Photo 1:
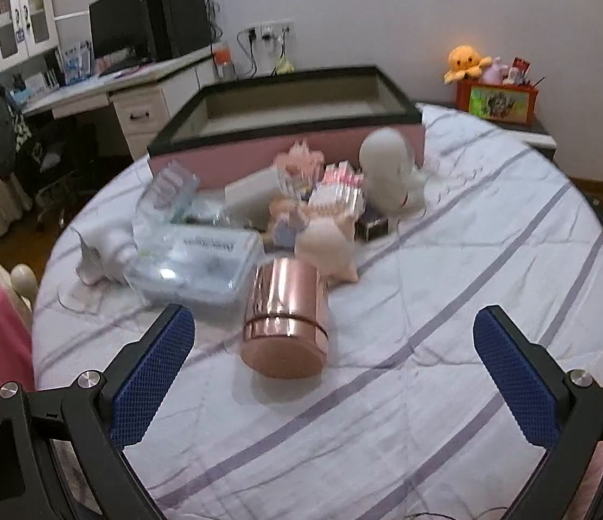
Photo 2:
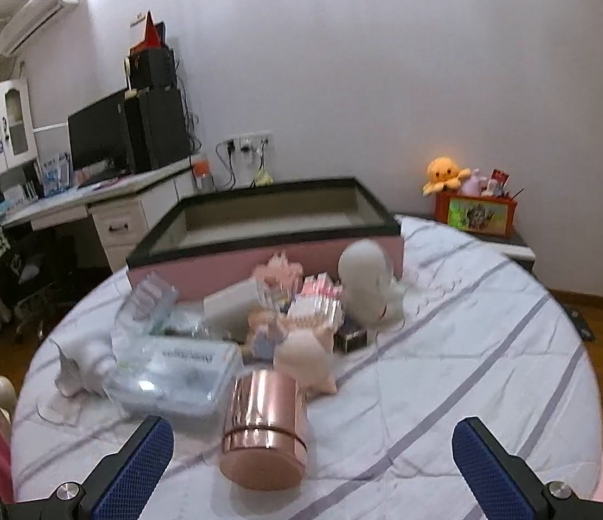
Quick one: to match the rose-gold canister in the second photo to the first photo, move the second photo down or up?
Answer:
up
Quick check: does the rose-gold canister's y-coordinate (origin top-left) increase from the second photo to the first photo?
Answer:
no
